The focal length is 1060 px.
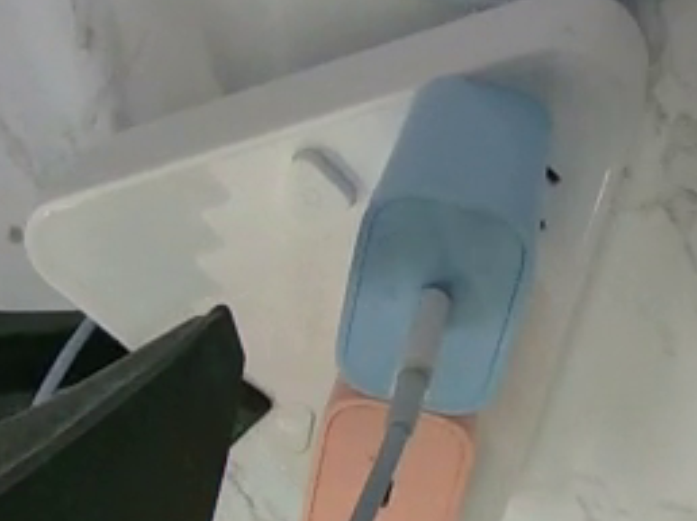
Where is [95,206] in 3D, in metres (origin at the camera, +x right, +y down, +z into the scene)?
(-0.050, -0.011, 0.227)

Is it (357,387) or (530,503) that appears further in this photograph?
(530,503)

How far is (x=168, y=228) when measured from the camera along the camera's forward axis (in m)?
0.226

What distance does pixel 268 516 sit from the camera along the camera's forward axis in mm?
371

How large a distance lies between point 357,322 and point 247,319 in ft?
0.209

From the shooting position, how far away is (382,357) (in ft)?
0.582

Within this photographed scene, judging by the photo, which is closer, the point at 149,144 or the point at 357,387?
the point at 357,387

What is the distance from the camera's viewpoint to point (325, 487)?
0.654 feet

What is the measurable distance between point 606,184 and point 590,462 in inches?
3.33

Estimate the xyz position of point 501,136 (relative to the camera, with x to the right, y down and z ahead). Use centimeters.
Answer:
(2.6, -2.1, 17.6)

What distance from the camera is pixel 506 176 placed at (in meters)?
0.167

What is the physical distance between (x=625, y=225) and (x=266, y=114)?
81 mm

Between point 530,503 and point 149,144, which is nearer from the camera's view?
point 149,144

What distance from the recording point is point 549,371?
25.2 cm

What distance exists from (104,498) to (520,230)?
0.240 feet

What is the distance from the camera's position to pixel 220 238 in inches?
8.86

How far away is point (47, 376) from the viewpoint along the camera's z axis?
0.279 meters

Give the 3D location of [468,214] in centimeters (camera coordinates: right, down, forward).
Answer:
(1.8, -0.7, 15.9)

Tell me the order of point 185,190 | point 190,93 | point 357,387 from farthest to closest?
1. point 190,93
2. point 185,190
3. point 357,387

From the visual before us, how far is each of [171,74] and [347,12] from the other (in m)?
0.075

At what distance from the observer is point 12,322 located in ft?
0.930

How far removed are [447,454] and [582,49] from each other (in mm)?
77

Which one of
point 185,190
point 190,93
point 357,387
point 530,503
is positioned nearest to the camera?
point 357,387
